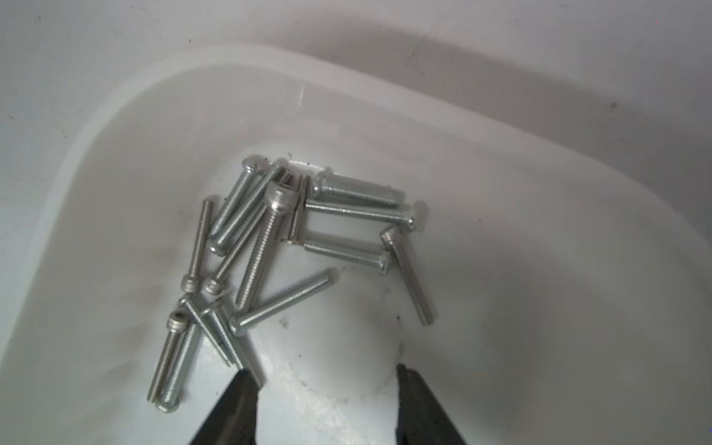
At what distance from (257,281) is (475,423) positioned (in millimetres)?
93

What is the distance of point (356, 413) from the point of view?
5.70 inches

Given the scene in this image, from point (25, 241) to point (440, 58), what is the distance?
20.7cm

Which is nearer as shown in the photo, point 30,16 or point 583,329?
point 583,329

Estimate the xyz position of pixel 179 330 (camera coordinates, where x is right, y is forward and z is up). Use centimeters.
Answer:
(-7.4, 14.9, -4.2)

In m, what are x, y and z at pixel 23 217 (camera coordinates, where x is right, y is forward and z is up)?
(-0.163, 0.161, 0.002)

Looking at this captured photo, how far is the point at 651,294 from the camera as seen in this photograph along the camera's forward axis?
13.8cm

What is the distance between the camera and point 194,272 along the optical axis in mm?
148

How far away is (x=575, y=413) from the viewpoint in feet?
0.458

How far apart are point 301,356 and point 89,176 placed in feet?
0.317

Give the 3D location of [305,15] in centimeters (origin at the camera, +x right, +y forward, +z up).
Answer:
(-2.2, 15.0, 8.5)

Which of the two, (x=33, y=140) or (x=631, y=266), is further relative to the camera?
(x=33, y=140)

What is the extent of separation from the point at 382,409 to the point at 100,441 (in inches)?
4.49

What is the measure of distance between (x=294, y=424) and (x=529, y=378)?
88 millimetres

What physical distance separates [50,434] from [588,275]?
0.633 ft

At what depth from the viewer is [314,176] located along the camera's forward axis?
0.479 feet

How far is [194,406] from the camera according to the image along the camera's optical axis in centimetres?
15.1

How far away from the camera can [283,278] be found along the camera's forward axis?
0.148 metres

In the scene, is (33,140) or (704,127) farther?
(33,140)

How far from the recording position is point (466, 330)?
142mm

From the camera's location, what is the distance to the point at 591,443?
0.139m
